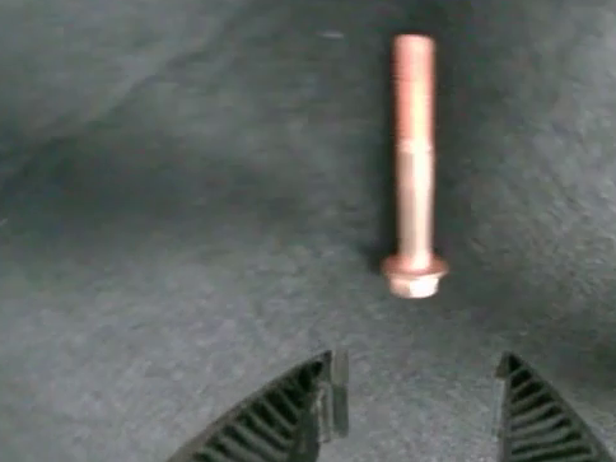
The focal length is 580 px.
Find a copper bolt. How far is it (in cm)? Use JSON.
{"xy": [415, 166], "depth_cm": 15.9}
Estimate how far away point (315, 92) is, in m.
0.157
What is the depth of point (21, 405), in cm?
22.0
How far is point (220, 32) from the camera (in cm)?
15.0
